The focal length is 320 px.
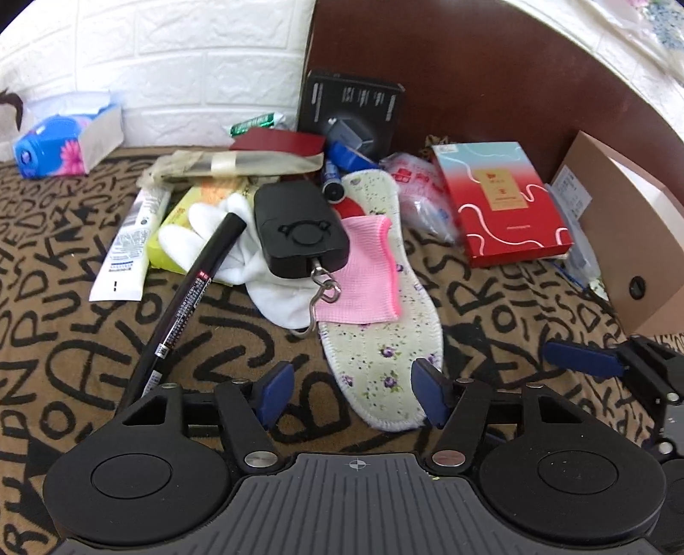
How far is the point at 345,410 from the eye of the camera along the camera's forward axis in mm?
169

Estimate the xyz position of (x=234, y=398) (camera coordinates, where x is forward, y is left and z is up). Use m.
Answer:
(0.086, 0.036, -0.033)

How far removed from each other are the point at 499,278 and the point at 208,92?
0.387m

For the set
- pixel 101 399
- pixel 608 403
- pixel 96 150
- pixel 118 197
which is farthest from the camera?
pixel 96 150

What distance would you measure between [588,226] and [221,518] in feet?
1.509

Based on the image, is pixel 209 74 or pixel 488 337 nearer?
pixel 488 337

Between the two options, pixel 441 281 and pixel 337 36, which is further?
pixel 337 36

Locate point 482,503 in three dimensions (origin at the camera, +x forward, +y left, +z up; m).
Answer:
(0.046, -0.024, -0.040)

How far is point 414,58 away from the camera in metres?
0.291

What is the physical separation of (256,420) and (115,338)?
14.7 cm

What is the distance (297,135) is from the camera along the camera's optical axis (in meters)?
0.300

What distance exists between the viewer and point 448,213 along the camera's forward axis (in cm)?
27.5

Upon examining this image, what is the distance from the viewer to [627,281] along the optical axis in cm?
26.6

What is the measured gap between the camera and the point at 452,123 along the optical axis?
35.4cm

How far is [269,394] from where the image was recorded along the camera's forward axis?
0.104 meters

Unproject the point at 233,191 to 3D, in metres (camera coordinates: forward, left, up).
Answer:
(0.236, 0.097, 0.078)

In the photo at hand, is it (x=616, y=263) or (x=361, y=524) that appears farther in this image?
(x=616, y=263)

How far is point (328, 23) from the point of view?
0.839 feet

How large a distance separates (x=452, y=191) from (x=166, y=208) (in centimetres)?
24.9

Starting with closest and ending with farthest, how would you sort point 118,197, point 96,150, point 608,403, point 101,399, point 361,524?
point 361,524
point 101,399
point 608,403
point 118,197
point 96,150

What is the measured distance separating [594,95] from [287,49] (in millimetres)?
420

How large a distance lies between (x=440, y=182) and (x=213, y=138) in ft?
0.948

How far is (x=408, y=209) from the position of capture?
0.883 ft
